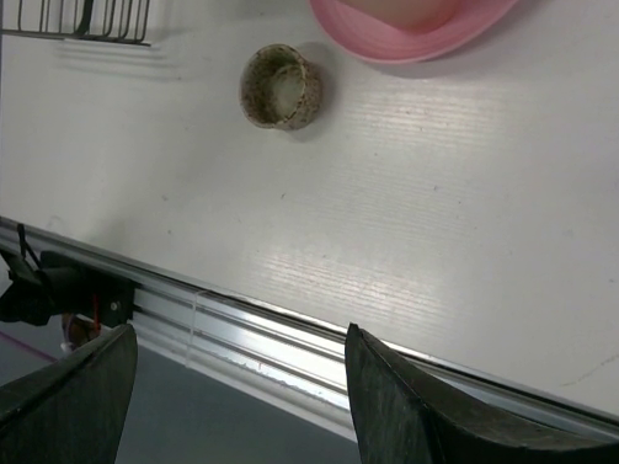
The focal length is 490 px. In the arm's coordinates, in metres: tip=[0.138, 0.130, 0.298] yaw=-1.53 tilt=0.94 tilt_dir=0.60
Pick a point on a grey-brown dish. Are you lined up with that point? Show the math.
Grey-brown dish: pixel (279, 83)
Where the gripper would land, going straight down: (470, 266)
Error right in the image ≈ -0.175 m
Error up in the image ≈ 0.166 m
Image right, in the arm's axes = (cos(yaw), sin(yaw)) = (cos(-1.53), sin(-1.53)) = (0.041, -0.999)
Image up, in the arm's axes = (-sin(yaw), cos(yaw)) = (0.999, 0.041)
Move = error right × image right + error up × image up = -0.175 × (0.041, -0.999) + 0.166 × (0.999, 0.041) = (0.159, 0.182) m
Goal = tip + move = (0.138, 0.130) + (0.159, 0.182) = (0.297, 0.312) m
Length of the move = √(0.159² + 0.182²) = 0.242 m
Lined up (within 0.02 m)? 0.242 ≥ 0.02, so no
